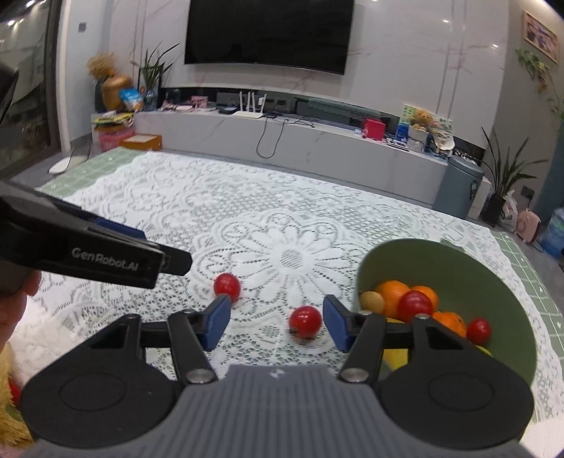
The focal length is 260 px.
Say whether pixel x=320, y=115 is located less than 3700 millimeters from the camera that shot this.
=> yes
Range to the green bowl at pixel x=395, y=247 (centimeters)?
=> 24.3 centimeters
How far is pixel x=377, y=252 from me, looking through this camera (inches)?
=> 9.1 inches
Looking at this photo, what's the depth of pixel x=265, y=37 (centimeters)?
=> 143.0 centimeters
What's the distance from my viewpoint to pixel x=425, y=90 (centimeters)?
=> 141.8 centimeters
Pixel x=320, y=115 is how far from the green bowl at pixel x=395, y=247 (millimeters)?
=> 1785 millimeters
